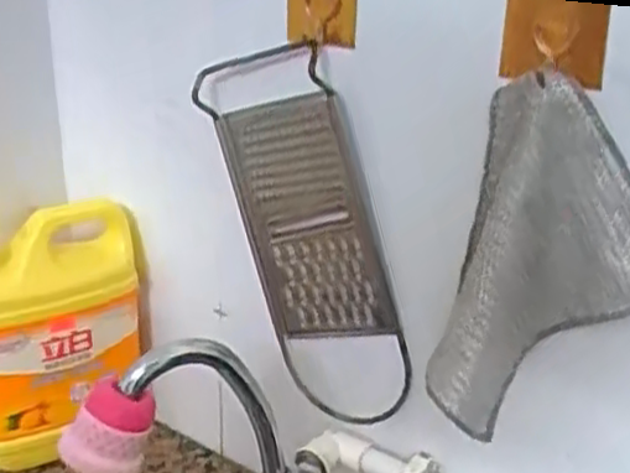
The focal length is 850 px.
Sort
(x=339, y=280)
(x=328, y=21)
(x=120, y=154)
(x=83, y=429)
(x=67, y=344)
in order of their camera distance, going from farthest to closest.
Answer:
(x=120, y=154) → (x=67, y=344) → (x=339, y=280) → (x=328, y=21) → (x=83, y=429)

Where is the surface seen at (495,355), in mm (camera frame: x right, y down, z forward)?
(109, 72, 511)

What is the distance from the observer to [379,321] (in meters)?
0.606

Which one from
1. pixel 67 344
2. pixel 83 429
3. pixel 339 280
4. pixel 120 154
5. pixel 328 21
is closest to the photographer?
pixel 83 429

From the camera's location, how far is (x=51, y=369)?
67.7 centimetres

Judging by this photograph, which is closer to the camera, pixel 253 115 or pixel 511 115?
pixel 511 115

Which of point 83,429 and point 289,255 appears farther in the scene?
point 289,255

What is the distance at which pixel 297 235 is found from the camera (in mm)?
615

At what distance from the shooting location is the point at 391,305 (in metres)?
0.598

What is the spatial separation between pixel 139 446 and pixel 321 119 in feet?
0.791

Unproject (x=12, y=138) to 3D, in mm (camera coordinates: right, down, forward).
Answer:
(-216, -70, 607)

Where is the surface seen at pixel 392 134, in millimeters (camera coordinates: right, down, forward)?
(55, -72, 596)

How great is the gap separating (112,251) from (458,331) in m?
0.313

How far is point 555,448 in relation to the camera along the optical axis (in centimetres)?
59.9

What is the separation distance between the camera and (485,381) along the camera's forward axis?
1.683 feet

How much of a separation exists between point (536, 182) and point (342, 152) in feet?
0.472

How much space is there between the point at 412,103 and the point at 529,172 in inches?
5.24

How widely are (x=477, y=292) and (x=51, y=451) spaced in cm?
40.9

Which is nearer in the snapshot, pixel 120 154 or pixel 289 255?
pixel 289 255

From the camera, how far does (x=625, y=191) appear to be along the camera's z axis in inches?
18.63

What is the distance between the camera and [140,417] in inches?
20.27

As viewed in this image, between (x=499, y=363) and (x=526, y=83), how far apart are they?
0.554ft

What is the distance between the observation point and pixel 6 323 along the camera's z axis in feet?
2.147
